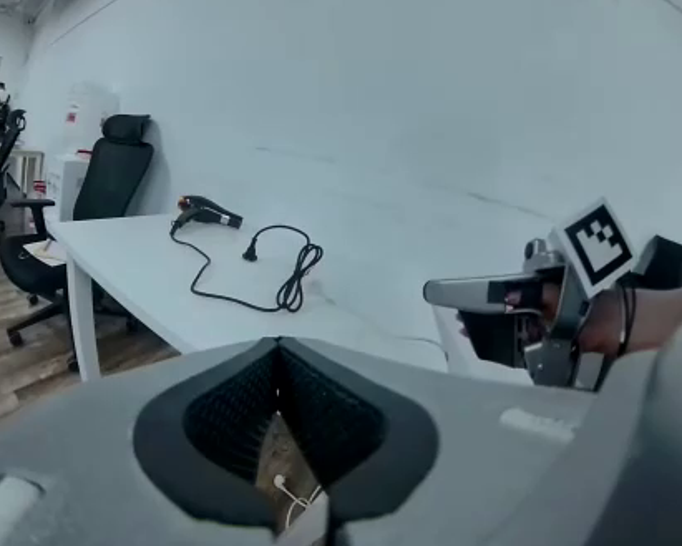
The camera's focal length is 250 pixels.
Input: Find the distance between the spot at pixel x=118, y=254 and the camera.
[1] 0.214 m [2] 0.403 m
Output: 2
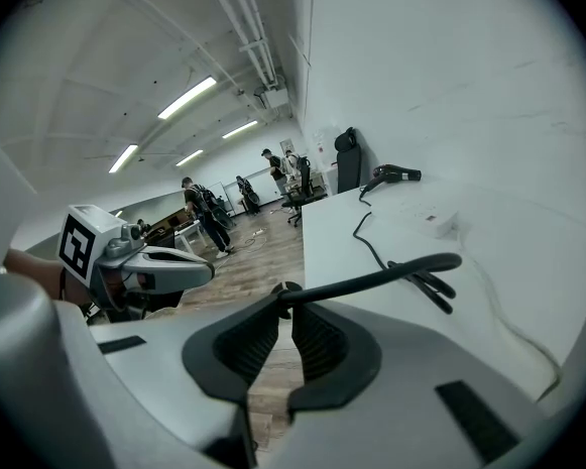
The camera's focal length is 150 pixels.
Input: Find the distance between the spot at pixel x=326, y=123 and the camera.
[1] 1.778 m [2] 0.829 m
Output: 1
